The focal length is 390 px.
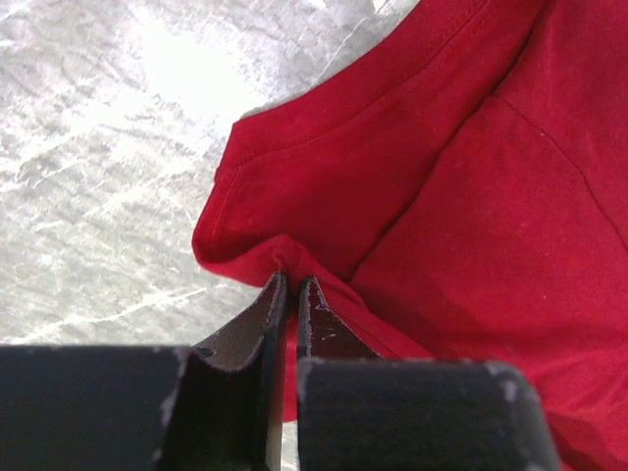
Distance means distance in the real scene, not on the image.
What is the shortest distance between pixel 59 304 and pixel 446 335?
0.810 feet

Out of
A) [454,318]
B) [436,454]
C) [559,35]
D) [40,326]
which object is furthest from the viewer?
[40,326]

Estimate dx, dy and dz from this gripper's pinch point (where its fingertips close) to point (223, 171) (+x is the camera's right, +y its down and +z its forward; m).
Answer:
(-0.037, -0.049, 0.033)

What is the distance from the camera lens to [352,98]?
0.170 meters

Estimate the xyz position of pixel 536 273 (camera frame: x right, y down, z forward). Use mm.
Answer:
(124, 20, 211)

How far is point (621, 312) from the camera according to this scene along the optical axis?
8.65 inches

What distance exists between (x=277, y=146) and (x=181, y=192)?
0.194 ft

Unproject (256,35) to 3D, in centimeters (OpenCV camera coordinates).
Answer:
(-2.3, -8.5, 16.0)

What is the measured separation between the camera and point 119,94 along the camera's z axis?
0.573 feet

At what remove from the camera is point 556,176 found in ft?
0.595

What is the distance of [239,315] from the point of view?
10.0cm

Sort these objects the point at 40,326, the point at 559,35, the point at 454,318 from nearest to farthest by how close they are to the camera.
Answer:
the point at 559,35 → the point at 454,318 → the point at 40,326

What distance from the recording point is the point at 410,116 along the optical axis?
0.172 m

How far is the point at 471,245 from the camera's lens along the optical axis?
204 mm

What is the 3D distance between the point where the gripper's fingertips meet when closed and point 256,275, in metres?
0.059

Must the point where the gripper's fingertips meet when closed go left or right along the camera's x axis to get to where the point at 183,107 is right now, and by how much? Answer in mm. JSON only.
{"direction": "left", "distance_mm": 54}

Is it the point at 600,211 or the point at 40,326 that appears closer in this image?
the point at 600,211

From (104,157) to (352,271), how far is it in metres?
0.142

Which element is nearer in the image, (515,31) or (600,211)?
(515,31)

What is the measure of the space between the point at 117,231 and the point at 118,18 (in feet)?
0.353

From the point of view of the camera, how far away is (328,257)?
0.693 feet

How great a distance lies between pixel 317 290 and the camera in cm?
12.2

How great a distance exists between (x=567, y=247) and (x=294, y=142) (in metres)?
0.154

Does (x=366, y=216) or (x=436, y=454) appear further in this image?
(x=366, y=216)

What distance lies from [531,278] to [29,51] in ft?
0.890

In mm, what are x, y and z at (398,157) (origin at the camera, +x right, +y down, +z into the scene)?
(41, -38, 183)

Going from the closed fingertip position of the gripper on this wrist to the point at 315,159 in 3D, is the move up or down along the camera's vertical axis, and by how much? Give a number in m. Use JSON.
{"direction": "up", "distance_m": 0.055}
